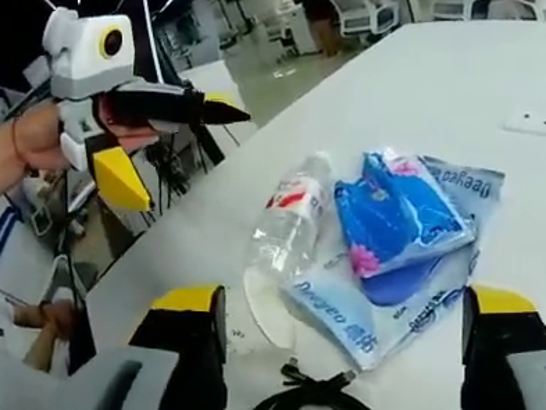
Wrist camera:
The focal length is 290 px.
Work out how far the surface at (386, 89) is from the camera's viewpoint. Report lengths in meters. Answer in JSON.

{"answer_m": 0.489}

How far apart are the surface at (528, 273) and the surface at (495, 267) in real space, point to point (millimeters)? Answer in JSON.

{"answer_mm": 31}

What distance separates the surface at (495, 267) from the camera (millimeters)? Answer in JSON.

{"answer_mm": 186}

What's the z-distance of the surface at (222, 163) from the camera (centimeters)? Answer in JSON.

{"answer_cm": 55.5}

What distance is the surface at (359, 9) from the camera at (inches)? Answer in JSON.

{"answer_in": 86.1}

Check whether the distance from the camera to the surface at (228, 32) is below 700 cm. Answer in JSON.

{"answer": true}

